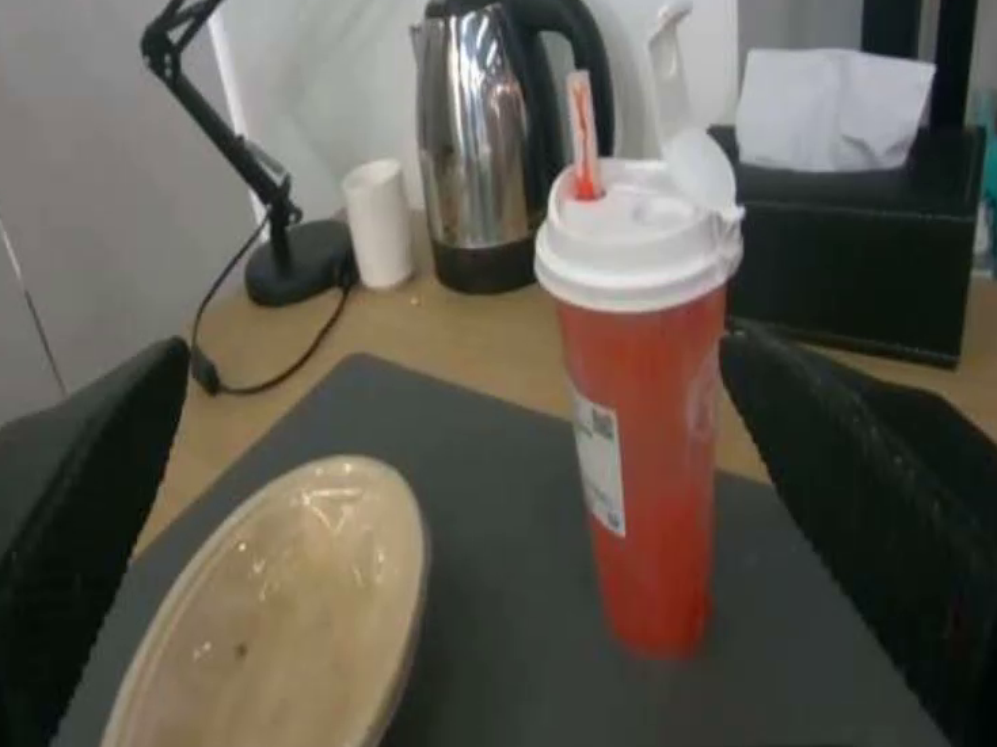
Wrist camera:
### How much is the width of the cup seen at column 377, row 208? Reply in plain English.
6.7 centimeters or so.

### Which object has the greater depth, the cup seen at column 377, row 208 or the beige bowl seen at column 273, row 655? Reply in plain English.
The cup is deeper.

